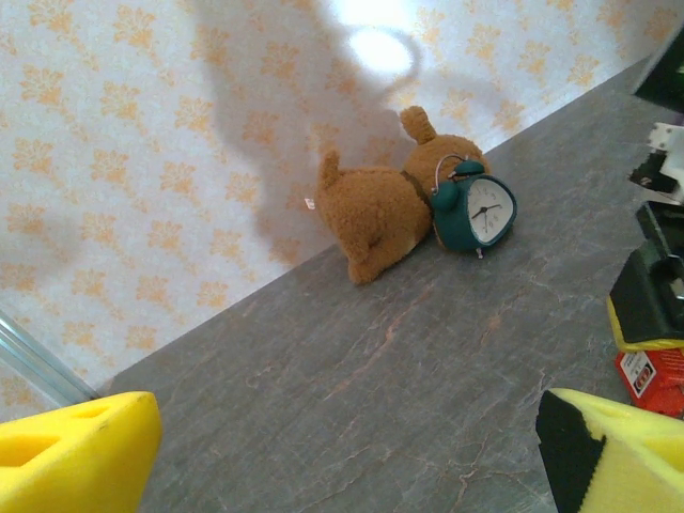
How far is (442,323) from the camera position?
434 mm

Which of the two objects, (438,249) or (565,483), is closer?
(565,483)

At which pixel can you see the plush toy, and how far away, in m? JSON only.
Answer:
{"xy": [374, 219], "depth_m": 0.519}

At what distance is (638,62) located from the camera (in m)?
0.69

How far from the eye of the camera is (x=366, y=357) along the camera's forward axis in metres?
0.45

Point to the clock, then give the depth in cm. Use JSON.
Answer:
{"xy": [476, 214], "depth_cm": 47.5}

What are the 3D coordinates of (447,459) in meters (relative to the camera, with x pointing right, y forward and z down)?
(0.084, 0.316, 0.153)

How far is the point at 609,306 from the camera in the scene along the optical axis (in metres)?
0.27

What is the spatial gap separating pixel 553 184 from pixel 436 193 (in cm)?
17.8

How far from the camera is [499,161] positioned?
65.2 centimetres

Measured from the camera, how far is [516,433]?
1.005 ft

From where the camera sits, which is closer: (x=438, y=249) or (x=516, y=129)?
(x=438, y=249)

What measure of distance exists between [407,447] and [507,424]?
0.08m

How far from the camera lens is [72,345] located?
68.9cm

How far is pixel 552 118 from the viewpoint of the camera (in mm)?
684

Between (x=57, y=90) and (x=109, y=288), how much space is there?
0.29 metres

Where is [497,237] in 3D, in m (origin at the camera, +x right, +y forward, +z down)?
(0.183, 0.477, -0.022)

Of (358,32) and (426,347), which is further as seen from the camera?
(358,32)

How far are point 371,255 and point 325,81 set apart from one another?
10.66 inches
